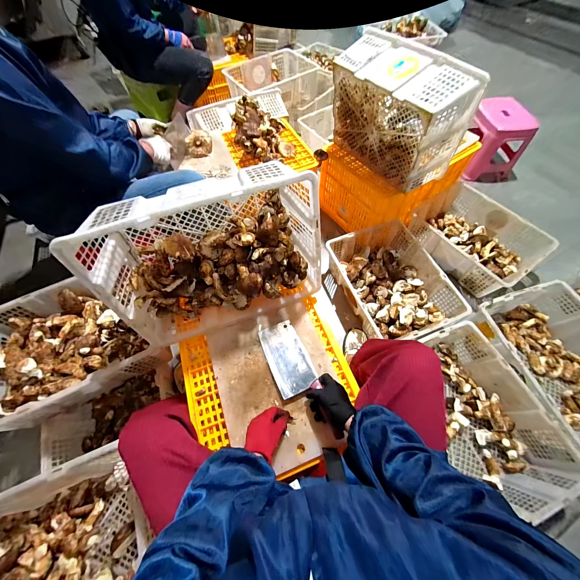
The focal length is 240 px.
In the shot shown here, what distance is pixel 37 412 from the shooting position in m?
0.632

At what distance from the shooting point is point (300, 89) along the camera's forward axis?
1.346 m

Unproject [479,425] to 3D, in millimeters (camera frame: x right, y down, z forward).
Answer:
(610, 436, 789)

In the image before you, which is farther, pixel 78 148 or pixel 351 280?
pixel 351 280

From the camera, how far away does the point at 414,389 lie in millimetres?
457

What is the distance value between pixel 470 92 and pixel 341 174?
0.473 metres

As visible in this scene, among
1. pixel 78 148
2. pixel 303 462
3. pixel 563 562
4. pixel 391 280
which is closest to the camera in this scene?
pixel 563 562

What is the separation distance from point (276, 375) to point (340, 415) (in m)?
0.186

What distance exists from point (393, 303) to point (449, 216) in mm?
565

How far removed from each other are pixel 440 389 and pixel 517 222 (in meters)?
0.981

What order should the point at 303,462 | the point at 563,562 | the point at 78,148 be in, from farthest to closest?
the point at 78,148, the point at 303,462, the point at 563,562

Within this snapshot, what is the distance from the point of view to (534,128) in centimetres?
109.0

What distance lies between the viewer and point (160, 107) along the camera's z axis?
1.467 meters

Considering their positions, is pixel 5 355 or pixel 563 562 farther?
pixel 5 355

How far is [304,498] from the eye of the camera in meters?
0.295

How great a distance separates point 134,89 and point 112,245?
1.436 m

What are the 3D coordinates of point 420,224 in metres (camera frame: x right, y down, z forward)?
(0.553, -0.278, 1.039)

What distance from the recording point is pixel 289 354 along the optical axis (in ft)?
2.069

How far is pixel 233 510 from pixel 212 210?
1.917ft

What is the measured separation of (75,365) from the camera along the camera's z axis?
0.663m

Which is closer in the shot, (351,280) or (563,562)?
(563,562)

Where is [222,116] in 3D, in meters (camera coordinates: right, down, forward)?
(-0.316, -0.811, 1.145)

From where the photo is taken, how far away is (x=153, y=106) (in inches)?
57.33
